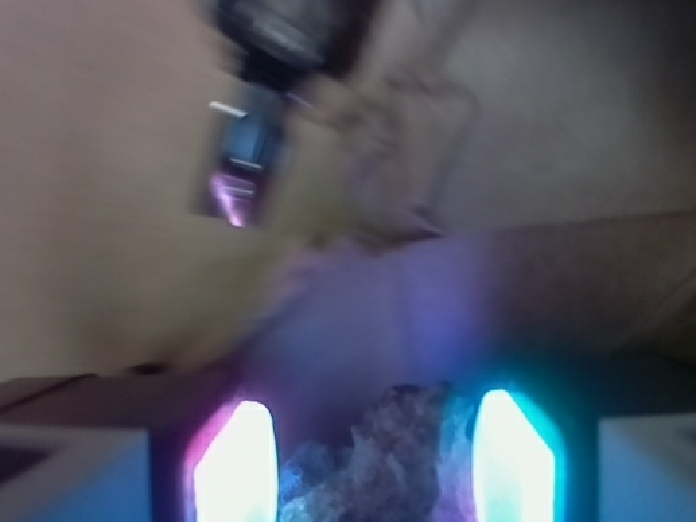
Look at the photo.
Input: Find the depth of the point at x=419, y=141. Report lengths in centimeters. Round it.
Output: Somewhere near 6cm.
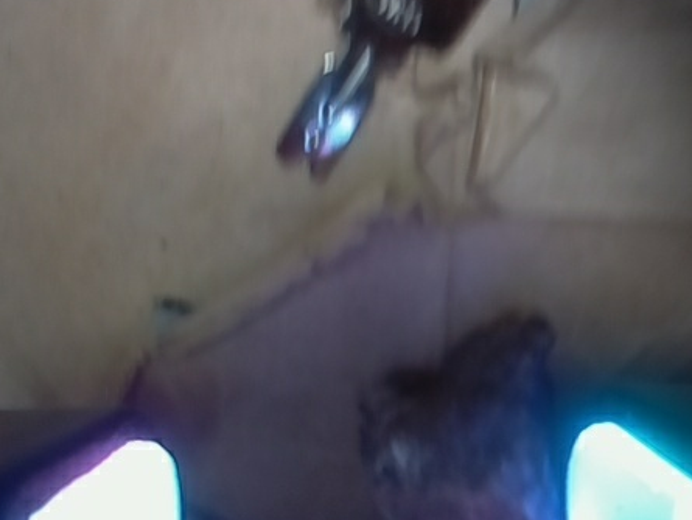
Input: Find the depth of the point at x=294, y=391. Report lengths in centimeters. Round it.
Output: Somewhere near 9cm.
